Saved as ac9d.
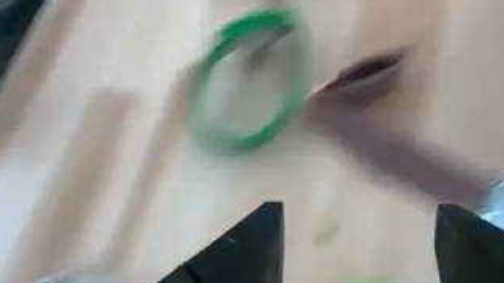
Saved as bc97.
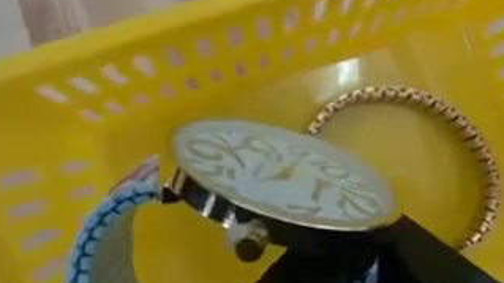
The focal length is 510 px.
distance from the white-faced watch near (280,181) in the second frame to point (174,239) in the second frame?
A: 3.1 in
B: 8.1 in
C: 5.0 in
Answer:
A
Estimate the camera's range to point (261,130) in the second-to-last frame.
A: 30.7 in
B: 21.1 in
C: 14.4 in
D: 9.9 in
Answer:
D
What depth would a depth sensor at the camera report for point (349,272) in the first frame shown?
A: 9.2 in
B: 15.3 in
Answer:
A
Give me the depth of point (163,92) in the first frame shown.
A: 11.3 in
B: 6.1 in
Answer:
A
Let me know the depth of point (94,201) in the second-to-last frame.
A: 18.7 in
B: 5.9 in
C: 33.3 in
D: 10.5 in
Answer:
D
